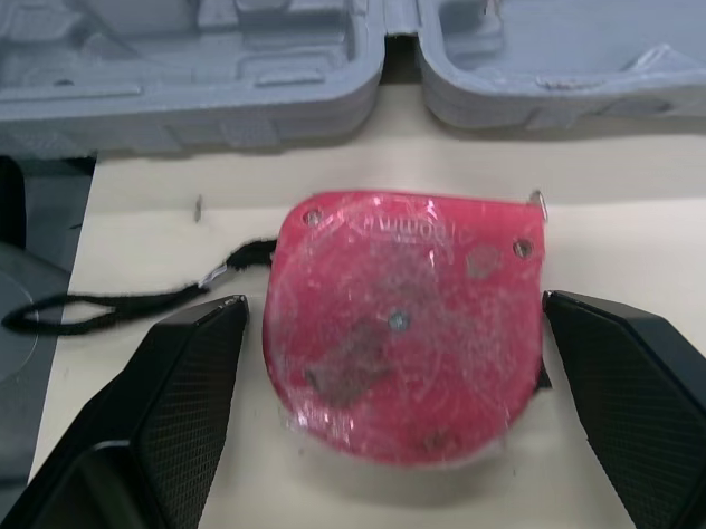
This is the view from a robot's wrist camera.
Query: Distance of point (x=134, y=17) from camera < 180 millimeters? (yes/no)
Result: yes
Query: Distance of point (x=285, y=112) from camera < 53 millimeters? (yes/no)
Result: no
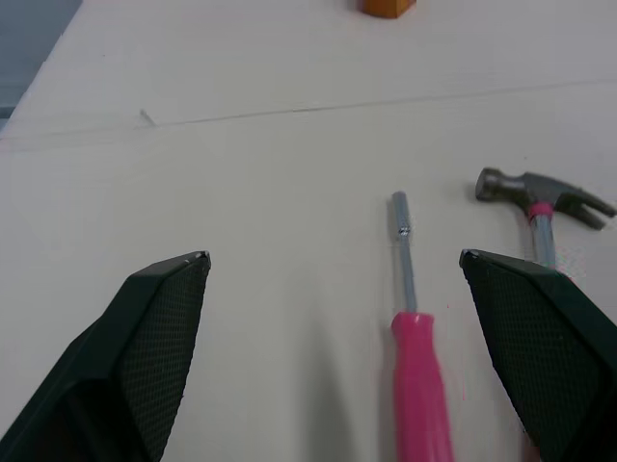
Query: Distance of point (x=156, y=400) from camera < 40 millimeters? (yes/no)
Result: no
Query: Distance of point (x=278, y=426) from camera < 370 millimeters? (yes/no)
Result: yes
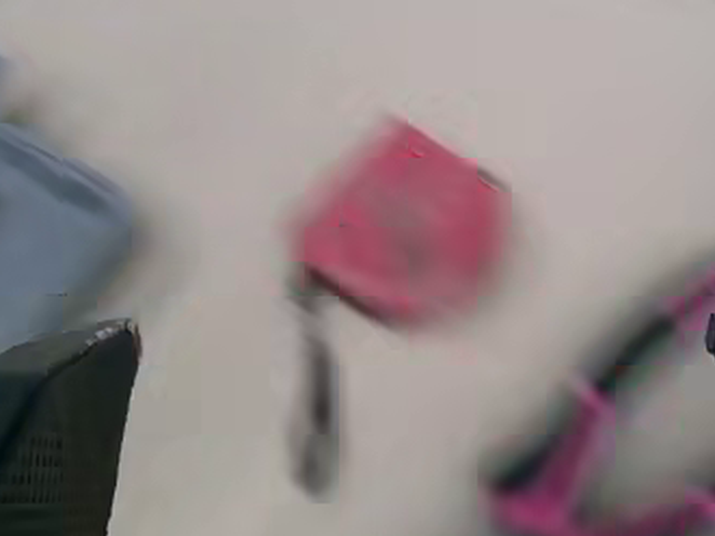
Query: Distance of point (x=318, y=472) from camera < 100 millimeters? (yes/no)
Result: no
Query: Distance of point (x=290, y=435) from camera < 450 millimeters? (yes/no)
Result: yes
